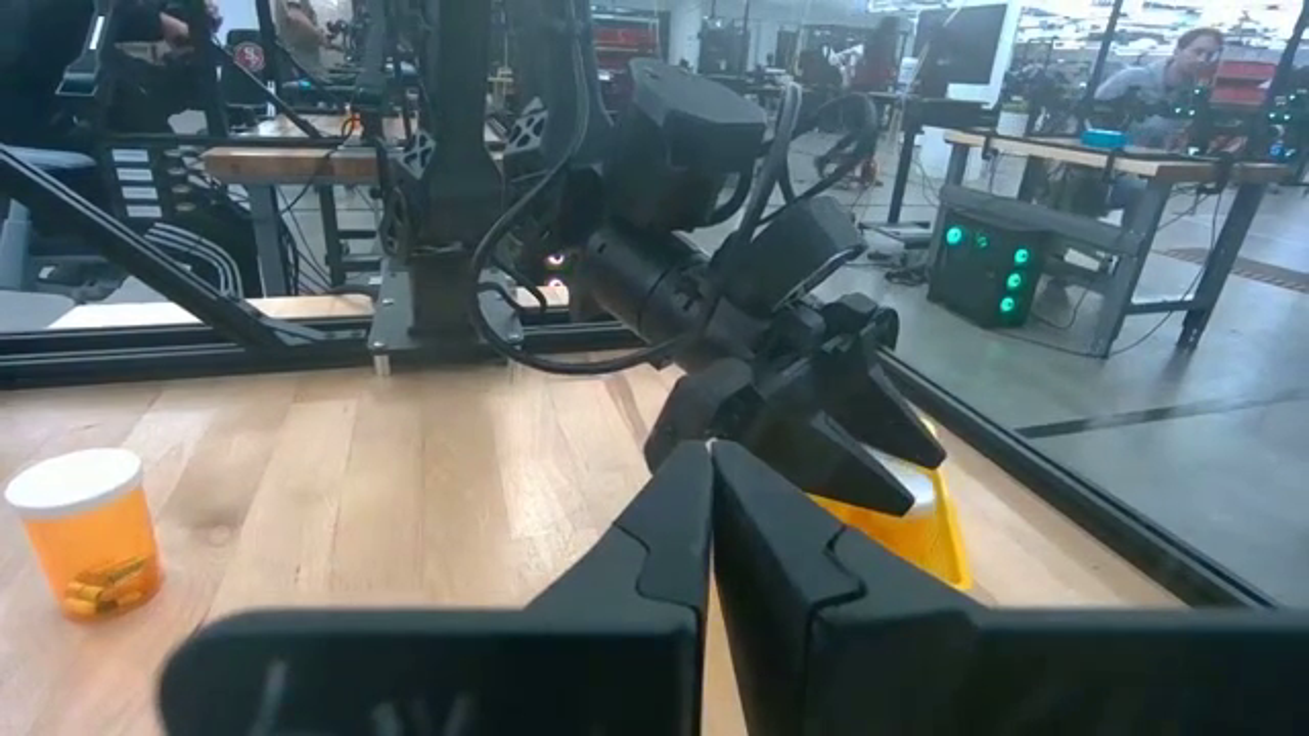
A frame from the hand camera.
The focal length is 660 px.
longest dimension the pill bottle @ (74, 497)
Approx. 7.7 cm.
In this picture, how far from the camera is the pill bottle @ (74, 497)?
Approx. 27.1 cm.
